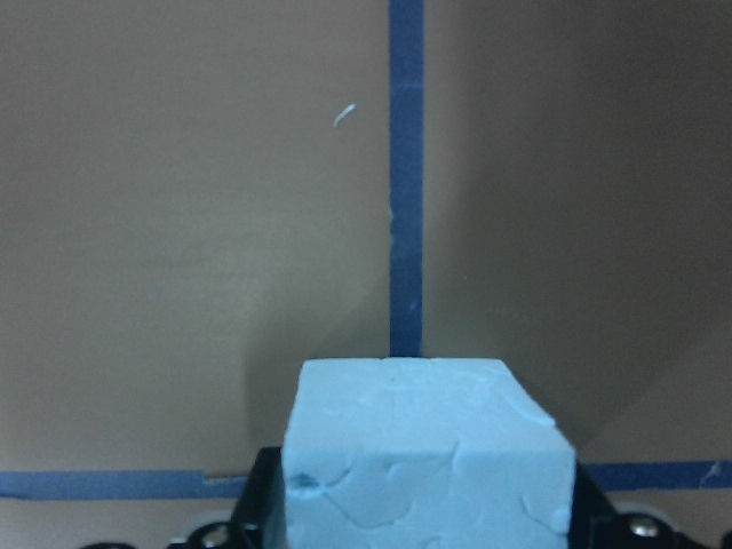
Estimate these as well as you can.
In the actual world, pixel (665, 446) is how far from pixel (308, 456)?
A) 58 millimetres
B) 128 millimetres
B
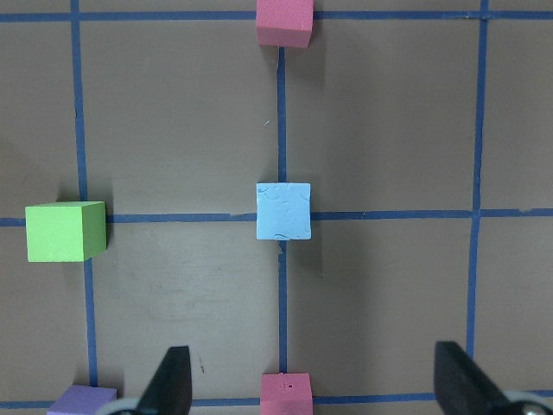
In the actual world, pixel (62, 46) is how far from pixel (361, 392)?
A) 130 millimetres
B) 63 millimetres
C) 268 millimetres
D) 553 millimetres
D
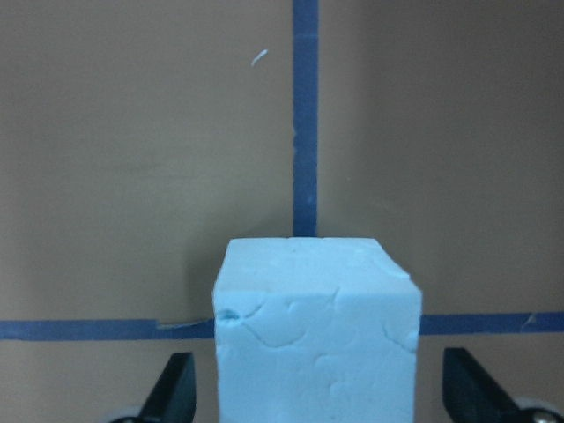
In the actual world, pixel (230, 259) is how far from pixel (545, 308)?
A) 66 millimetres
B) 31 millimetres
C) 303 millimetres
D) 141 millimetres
D
